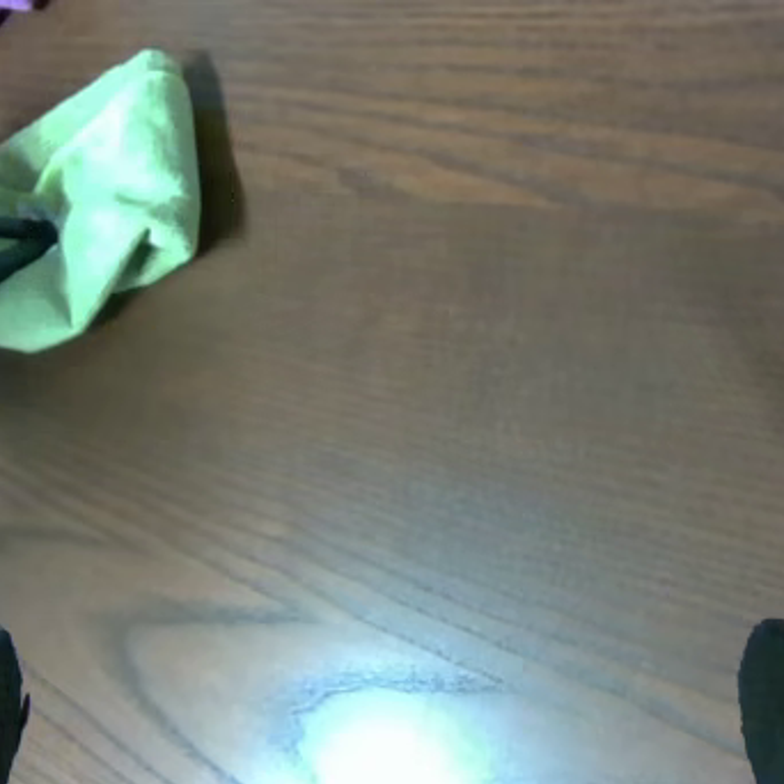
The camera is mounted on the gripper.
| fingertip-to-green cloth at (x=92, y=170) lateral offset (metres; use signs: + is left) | 0.14 |
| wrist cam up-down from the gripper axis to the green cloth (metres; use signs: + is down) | -0.03 |
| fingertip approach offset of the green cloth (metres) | 0.30 |
